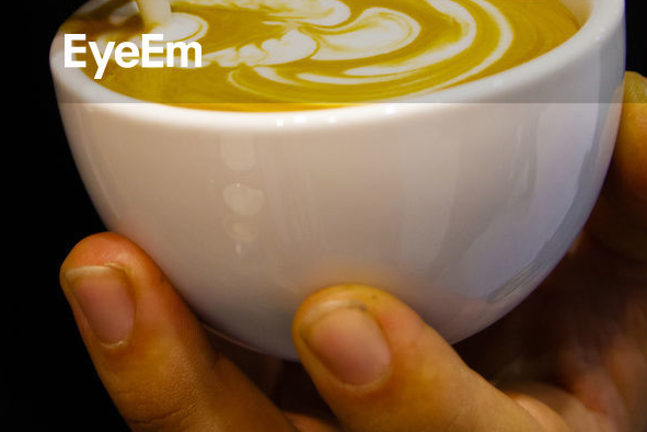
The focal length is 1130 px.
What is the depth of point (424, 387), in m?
0.19
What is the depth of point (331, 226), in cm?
17.6
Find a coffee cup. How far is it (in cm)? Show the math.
Position in the image: (366, 162)
Opposite edges: (101, 217), (617, 99)
Size in pixels = sqrt((617 - 101)^2 + (217 - 99)^2) = 529 px
Physical size: about 8.6 cm
Distance = focal length * physical size / size in pixels = 1130 * 8.6 / 529 = 18.4 cm
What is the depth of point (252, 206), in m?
0.18
